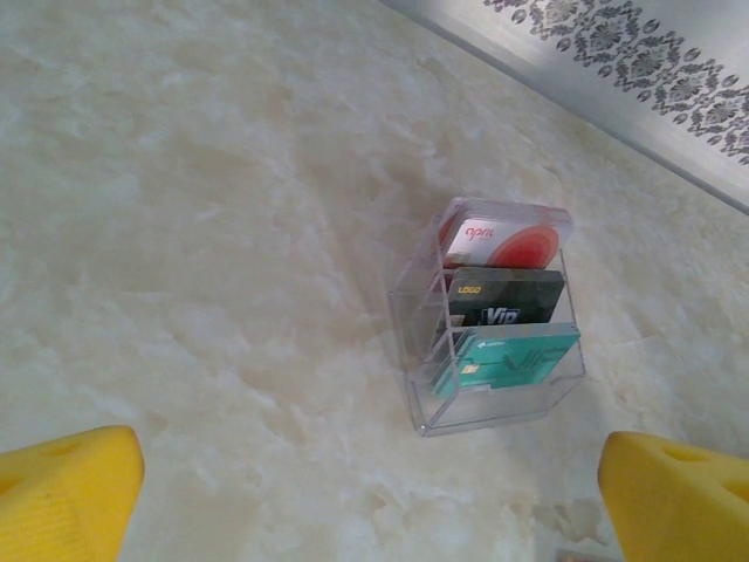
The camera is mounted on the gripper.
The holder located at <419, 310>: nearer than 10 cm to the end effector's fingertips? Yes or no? No
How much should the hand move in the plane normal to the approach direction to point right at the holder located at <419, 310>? Right by 3.0 cm; down by 6.5 cm
